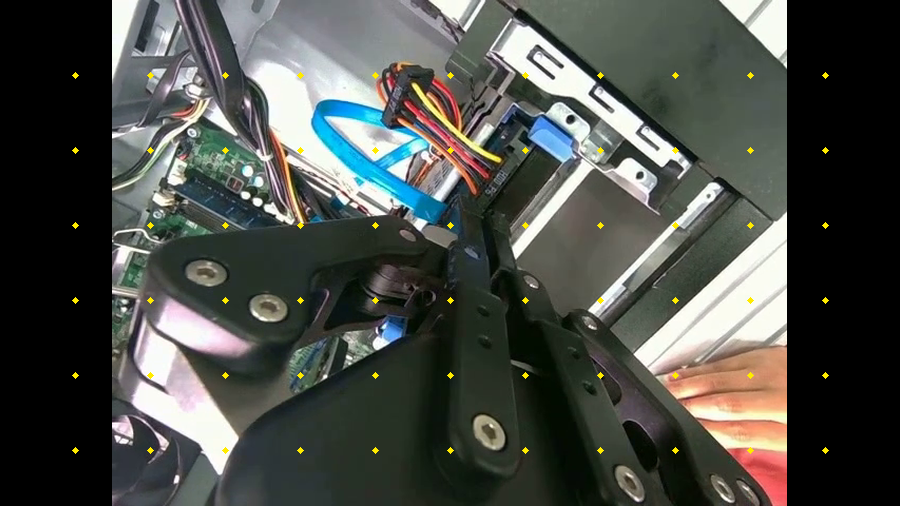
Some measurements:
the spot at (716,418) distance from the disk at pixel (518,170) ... 32.7 centimeters
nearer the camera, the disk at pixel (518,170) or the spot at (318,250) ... the spot at (318,250)
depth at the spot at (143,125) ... 22.3 centimeters
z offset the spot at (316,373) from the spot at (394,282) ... 20.5 centimeters
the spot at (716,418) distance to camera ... 35.3 centimeters
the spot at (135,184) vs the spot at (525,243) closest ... the spot at (525,243)
